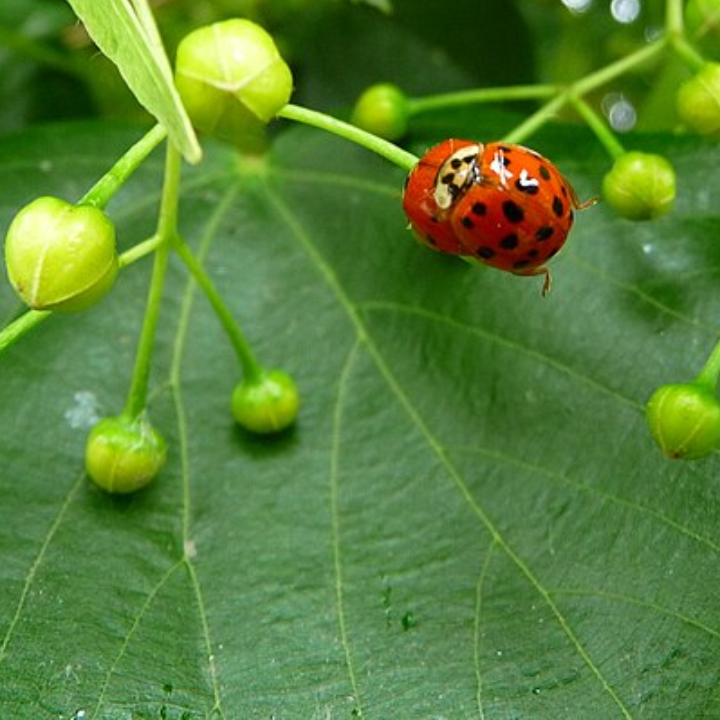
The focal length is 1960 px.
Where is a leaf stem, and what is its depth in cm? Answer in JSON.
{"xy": [156, 282], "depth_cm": 8.3}
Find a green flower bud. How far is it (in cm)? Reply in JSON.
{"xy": [231, 80], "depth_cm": 7.6}
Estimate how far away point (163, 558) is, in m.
0.087
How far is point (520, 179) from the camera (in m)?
0.083
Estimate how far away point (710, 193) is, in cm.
9.2
